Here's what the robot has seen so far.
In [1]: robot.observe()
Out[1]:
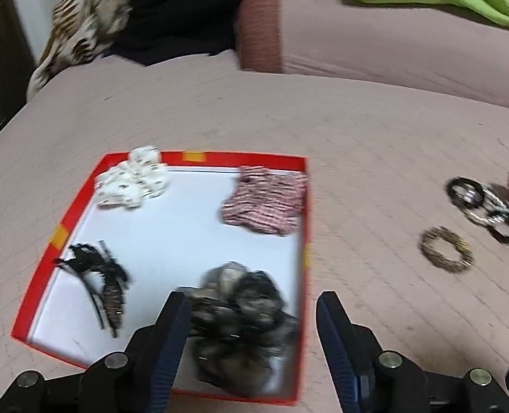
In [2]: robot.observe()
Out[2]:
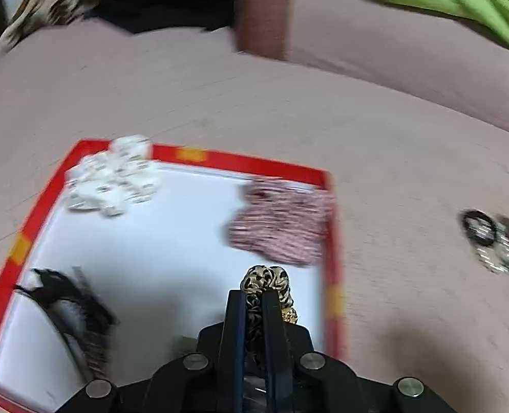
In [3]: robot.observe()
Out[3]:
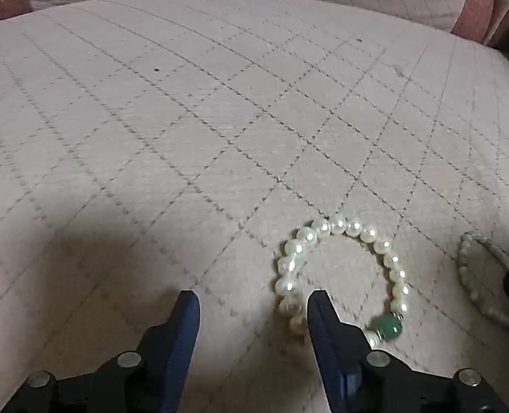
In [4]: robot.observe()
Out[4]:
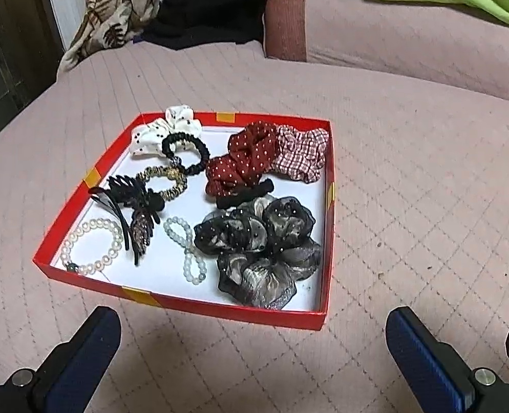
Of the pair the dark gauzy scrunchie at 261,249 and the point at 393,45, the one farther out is the point at 393,45.
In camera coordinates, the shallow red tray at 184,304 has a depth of 225 millimetres.
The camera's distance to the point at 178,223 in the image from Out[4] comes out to 296 millimetres.
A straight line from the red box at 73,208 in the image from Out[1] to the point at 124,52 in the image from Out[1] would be 539 millimetres long.
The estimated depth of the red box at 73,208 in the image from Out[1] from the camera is 322 millimetres.
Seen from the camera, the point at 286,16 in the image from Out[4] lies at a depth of 604 millimetres.
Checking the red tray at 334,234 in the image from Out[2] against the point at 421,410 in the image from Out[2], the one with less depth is the point at 421,410 in the image from Out[2].
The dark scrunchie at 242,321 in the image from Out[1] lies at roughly 208 millimetres from the camera.
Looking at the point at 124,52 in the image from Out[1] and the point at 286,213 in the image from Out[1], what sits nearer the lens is the point at 286,213 in the image from Out[1].
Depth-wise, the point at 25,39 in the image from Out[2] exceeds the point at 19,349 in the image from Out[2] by 343 millimetres.
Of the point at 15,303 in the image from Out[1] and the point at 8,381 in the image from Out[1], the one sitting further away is the point at 15,303 in the image from Out[1].
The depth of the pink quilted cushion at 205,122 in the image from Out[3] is 176 millimetres.
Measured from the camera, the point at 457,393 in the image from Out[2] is 196 millimetres away.
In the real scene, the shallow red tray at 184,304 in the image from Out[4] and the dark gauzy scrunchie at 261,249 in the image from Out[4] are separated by 72 millimetres, point to point.
